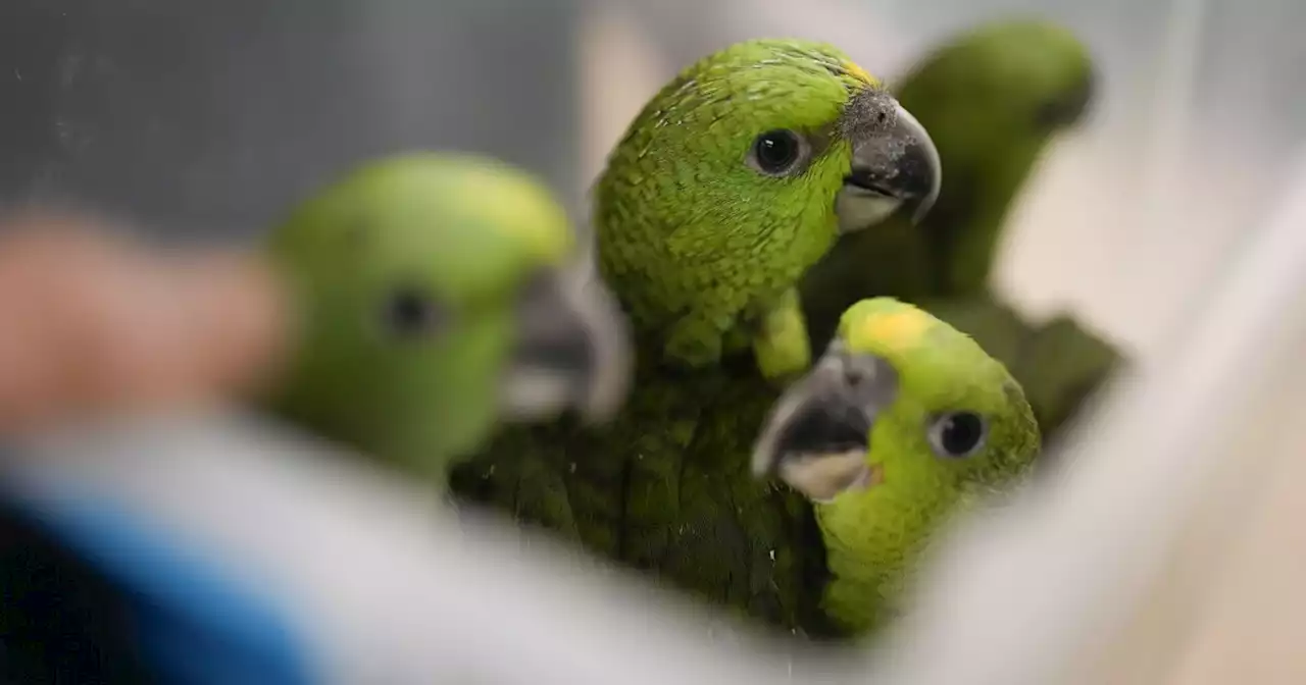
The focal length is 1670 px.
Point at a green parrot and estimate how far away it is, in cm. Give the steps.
Location: (713, 316)
Edges: (630, 567), (807, 45)
Size in pixels = √((807 − 630)² + (567 − 45)²) = 551 px
Actual size ≈ 11.0 cm
Distance = focal length × actual size ÷ size in pixels = 1670 × 11.0 ÷ 551 = 33.3 cm
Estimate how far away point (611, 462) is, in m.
0.339
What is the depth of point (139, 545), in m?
0.302
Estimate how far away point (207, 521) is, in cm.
29.7
